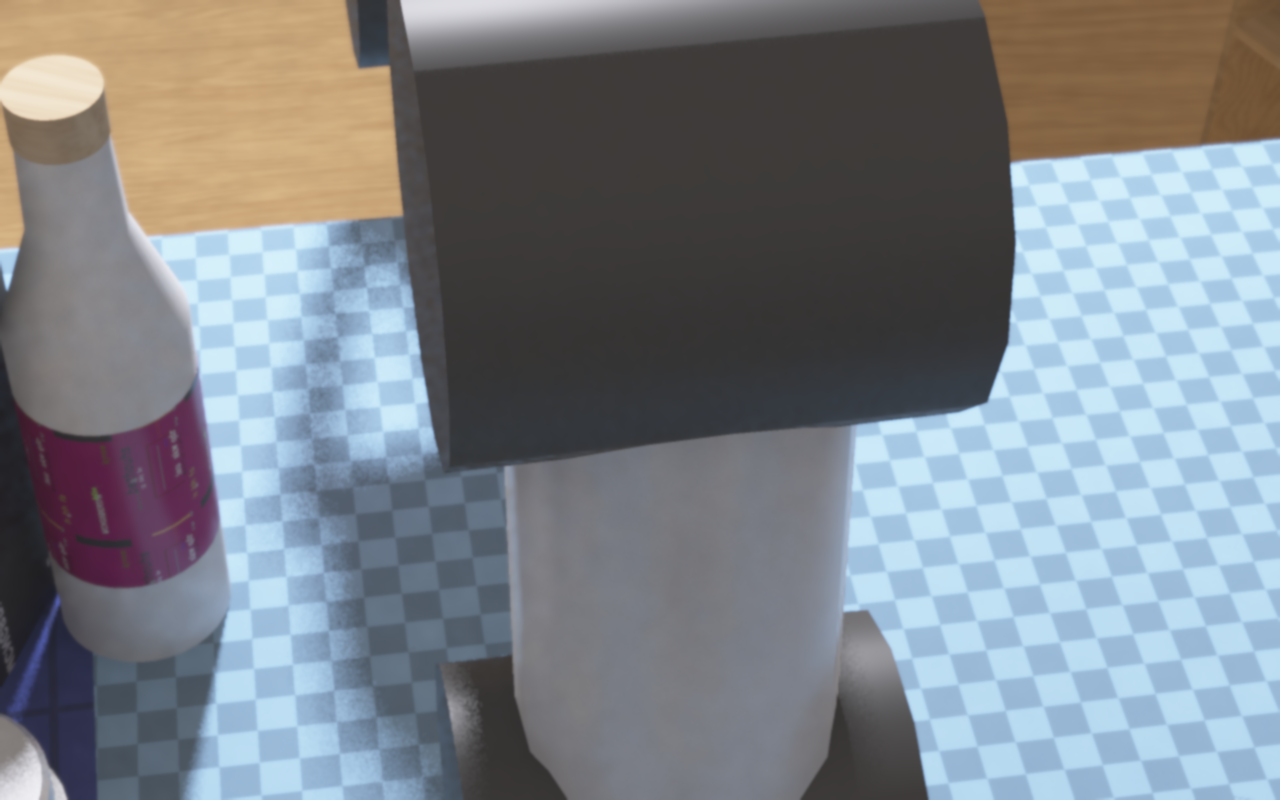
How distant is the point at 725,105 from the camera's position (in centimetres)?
49.1

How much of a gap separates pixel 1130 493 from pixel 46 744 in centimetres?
40.5

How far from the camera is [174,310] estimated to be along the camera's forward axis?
0.786 metres

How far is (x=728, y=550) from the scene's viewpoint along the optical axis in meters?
0.551

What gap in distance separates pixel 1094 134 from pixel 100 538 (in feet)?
2.969

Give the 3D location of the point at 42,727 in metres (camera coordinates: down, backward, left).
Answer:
(0.112, -0.851, 0.204)

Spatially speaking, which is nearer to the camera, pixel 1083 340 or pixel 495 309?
pixel 495 309

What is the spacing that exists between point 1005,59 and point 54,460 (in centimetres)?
86.2

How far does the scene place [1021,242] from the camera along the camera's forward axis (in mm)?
1035

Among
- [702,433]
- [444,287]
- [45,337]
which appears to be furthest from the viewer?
[45,337]

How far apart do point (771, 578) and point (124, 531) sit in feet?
1.073

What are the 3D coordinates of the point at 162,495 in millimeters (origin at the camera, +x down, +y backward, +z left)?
(31, -818, 157)

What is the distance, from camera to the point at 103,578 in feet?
2.755

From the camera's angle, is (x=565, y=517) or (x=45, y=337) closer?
(x=565, y=517)

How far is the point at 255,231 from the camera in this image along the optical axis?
1030 millimetres

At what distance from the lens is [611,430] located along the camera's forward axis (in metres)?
0.515

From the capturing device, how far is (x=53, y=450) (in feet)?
2.620

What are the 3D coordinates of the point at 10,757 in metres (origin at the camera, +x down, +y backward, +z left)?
(0.101, -0.702, 0.177)

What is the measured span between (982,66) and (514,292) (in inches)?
4.12

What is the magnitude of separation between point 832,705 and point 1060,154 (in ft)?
3.319

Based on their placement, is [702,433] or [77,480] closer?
[702,433]

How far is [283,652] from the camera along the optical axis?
2.875 feet

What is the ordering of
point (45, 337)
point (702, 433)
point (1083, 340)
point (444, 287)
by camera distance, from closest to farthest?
1. point (444, 287)
2. point (702, 433)
3. point (45, 337)
4. point (1083, 340)
